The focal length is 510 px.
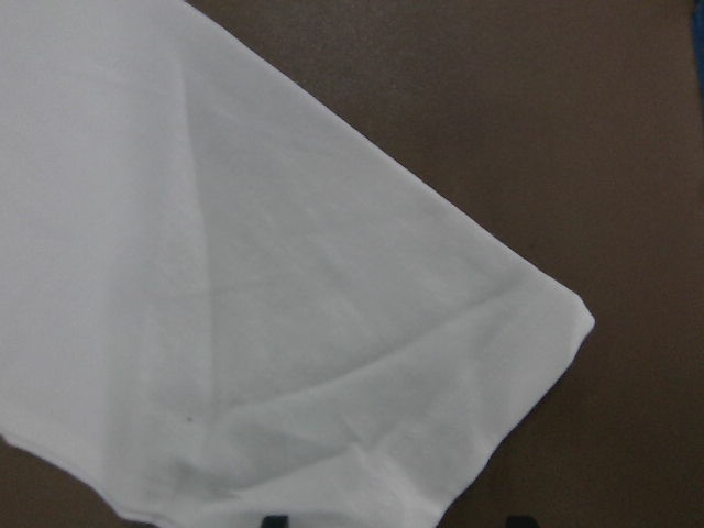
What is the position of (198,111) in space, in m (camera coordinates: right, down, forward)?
(-0.051, -0.050, 0.167)

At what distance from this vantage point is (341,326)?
0.159 meters

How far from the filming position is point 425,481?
0.500 feet

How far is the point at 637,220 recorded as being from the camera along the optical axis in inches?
6.57

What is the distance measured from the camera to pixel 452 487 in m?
0.152

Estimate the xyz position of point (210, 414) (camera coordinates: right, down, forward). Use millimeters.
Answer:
(-43, 46, 154)

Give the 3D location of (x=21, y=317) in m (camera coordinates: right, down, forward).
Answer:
(-0.103, 0.017, 0.157)

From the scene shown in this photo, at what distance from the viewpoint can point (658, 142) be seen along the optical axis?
170 millimetres

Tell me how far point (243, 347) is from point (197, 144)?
67 millimetres

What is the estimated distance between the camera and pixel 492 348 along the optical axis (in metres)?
0.159

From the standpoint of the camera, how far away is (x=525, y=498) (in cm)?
15.5

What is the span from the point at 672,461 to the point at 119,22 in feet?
0.749

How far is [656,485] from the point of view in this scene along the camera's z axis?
15.6 centimetres

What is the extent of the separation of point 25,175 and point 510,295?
0.160 m

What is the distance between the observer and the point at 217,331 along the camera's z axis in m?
0.157

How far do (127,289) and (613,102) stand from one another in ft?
0.560

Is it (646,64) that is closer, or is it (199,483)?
(199,483)

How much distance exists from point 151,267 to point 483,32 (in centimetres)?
13.5

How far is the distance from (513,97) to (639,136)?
0.146ft
